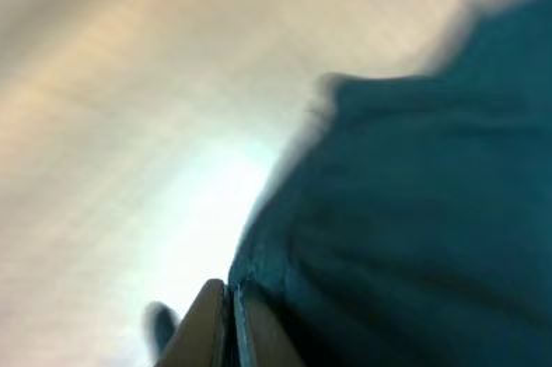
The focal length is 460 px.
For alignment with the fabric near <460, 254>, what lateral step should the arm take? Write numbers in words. fourteen centimetres right
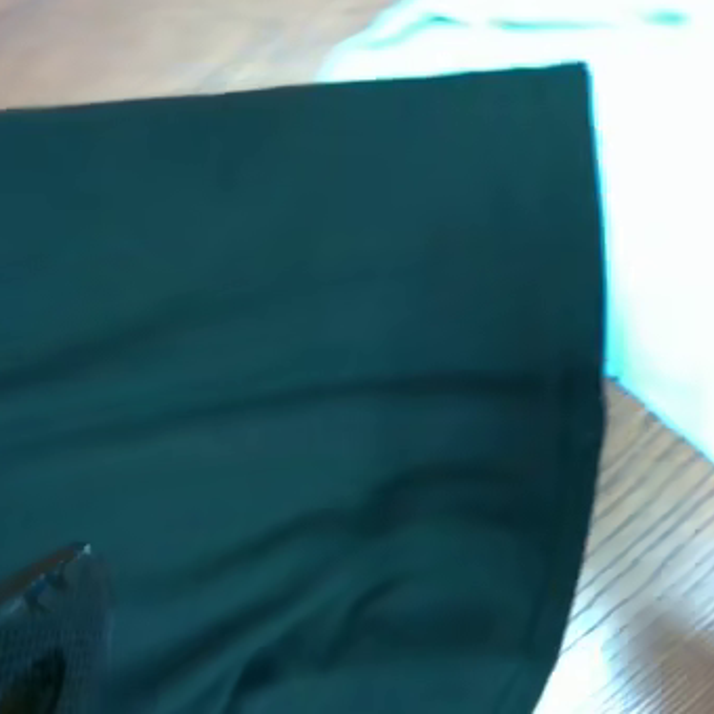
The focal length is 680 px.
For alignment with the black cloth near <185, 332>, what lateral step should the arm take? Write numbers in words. thirteen centimetres left
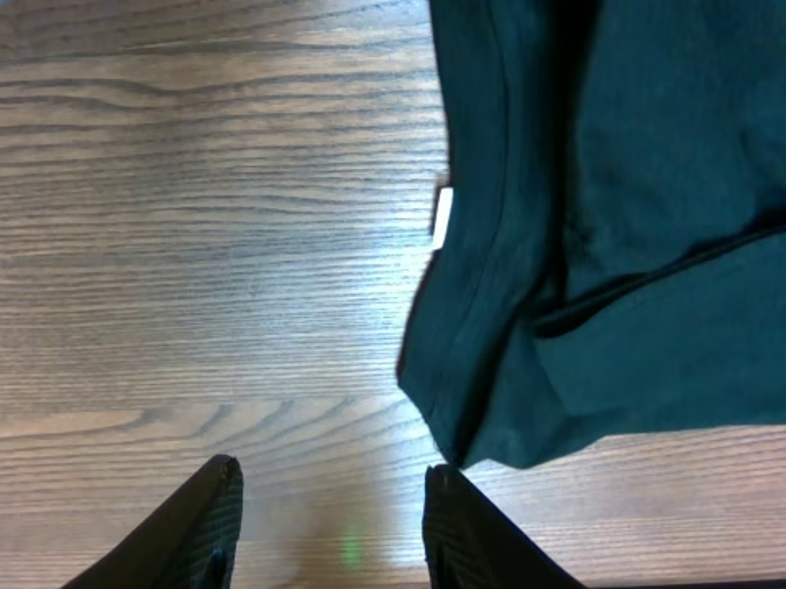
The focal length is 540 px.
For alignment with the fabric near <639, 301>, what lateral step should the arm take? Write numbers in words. thirteen centimetres right
